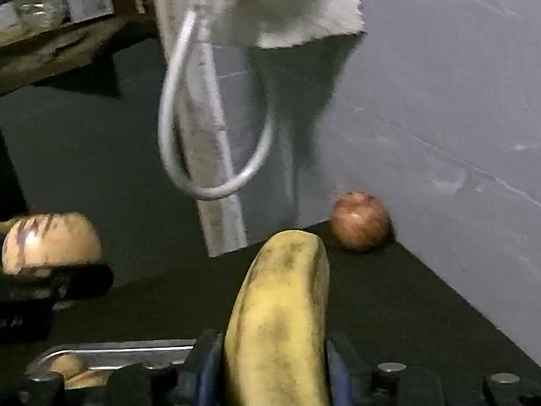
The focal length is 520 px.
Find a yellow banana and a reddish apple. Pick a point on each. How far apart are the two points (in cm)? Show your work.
Yellow banana: pixel (283, 366), depth: about 11.8 cm
Reddish apple: pixel (360, 221), depth: about 56.1 cm
Difference in the image plane: about 9.6 cm
Depth difference = 56.1 - 11.8 = 44.3 cm
Straight-line distance = sqrt(difference in the image plane^2 + depth difference^2) = sqrt(9.6^2 + 44.3^2) = 45.3 cm
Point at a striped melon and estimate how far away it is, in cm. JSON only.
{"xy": [52, 242], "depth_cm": 24.8}
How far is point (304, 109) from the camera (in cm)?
74.3
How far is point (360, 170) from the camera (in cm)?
63.9
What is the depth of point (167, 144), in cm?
66.5
